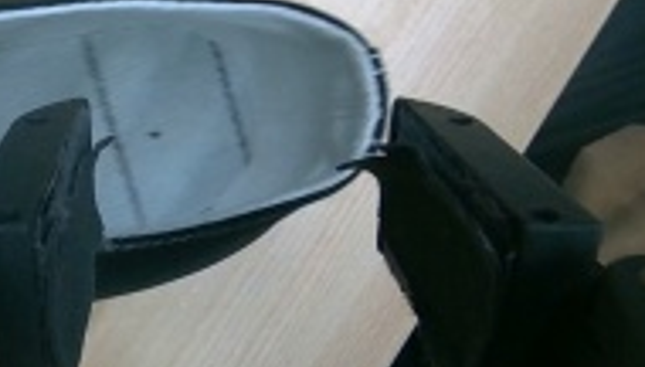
- Need depth of the surface at (500, 52) from the camera.
Options: 23.2 centimeters | 38.1 centimeters
- 23.2 centimeters
- Can you estimate how far the surface at (500, 52) is from the surface at (459, 361)?
Options: 15.7 centimeters | 9.1 centimeters | 5.2 centimeters | 3.0 centimeters
- 15.7 centimeters
- If you stretched a string from the surface at (622, 327) straight to the surface at (378, 334), how long would it be?
Options: 22.1 centimeters | 15.3 centimeters
- 15.3 centimeters
- For this image, determine the depth of the surface at (493, 93).
Options: 23.2 centimeters | 38.0 centimeters
- 23.2 centimeters
- camera to the surface at (633, 215) distance pls
Options: 45.3 centimeters | 68.3 centimeters | 30.1 centimeters | 103.0 centimeters
- 30.1 centimeters
- Could you work out the distance between the surface at (633, 215) and the surface at (493, 93)?
Options: 10.2 centimeters | 21.3 centimeters
- 10.2 centimeters
